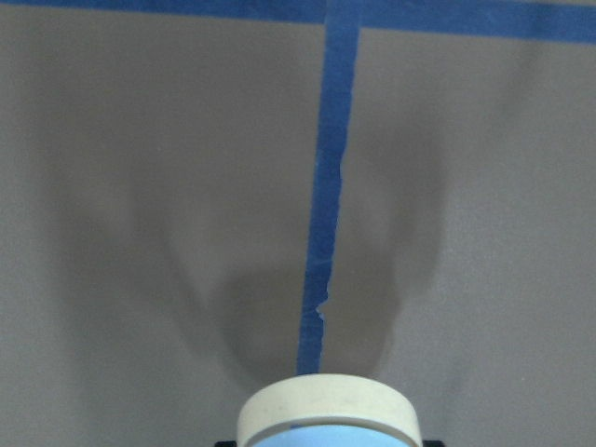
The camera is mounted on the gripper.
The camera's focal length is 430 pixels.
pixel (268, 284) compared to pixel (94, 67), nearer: pixel (94, 67)
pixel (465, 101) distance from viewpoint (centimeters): 13.3
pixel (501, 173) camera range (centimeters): 14.2
